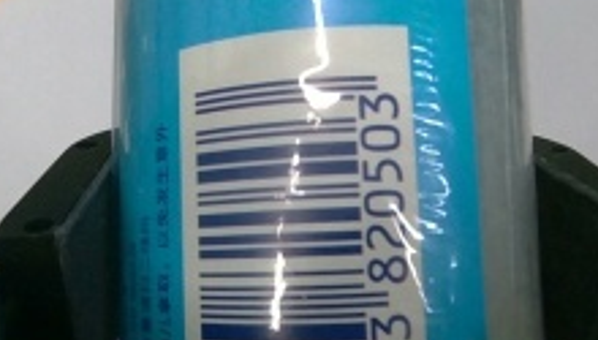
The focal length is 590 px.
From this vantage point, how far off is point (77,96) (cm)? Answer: 30.3
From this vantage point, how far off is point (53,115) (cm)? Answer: 29.9
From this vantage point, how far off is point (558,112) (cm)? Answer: 32.7
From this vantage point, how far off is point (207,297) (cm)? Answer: 7.0
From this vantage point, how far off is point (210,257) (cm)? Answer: 7.0
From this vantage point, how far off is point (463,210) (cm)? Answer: 7.1
